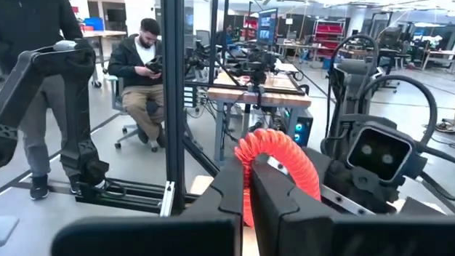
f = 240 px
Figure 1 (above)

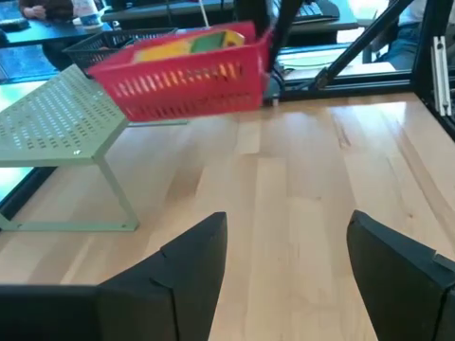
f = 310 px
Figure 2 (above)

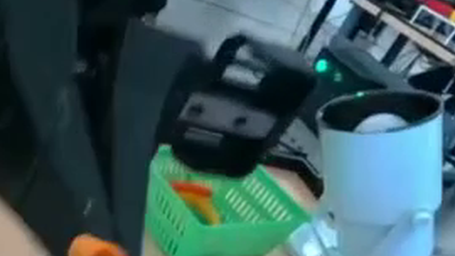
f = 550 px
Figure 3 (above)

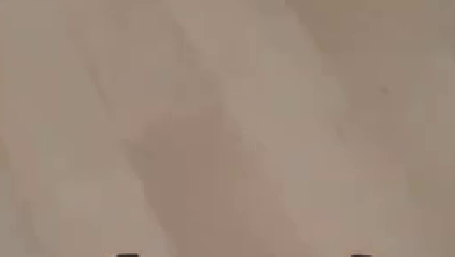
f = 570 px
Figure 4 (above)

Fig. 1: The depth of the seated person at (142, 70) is 202 centimetres.
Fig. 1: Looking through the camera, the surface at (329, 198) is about 22 centimetres away.
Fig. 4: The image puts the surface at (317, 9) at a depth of 26 centimetres.
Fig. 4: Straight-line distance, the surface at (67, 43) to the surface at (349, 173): 14 centimetres.
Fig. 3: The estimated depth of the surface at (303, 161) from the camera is 78 centimetres.
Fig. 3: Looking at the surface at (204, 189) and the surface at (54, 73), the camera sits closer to the surface at (54, 73).
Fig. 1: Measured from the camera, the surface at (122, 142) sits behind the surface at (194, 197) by 202 centimetres.
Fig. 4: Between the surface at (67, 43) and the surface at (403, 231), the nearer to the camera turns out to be the surface at (403, 231).
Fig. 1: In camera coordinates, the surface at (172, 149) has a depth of 54 centimetres.
